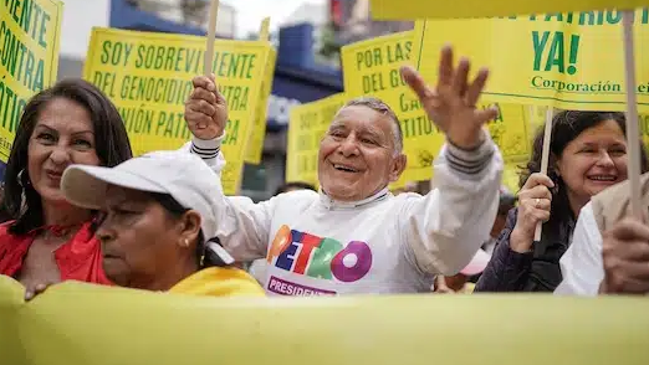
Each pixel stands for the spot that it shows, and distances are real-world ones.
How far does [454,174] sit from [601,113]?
1513 millimetres

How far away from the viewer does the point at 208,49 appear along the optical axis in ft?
9.37

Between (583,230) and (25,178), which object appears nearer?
(583,230)

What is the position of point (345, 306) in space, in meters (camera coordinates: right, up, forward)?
(0.04, -0.23, 1.58)

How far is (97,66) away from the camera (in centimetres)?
504

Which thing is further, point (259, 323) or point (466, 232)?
point (466, 232)

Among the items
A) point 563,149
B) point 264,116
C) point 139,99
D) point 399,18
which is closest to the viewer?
point 399,18

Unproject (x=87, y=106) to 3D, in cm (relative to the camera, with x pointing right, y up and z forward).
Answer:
(-74, 24, 270)

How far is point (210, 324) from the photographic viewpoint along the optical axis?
1601 mm

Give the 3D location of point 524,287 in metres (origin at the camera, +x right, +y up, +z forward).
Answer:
(0.68, -0.36, 2.90)

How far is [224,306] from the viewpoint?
64.0 inches

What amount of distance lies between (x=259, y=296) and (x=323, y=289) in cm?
70

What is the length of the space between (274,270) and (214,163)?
51 centimetres

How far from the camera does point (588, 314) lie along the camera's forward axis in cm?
151

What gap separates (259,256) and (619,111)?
1490 mm

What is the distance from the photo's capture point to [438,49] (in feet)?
12.3

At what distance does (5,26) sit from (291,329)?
7.76ft

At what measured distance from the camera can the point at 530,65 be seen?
11.3 ft

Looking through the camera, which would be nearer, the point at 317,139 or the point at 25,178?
the point at 25,178

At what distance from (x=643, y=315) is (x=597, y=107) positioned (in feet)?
6.20

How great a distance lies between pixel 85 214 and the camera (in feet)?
8.94

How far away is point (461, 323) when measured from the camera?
152 cm

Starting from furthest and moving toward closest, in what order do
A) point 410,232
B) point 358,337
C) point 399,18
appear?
point 410,232
point 399,18
point 358,337
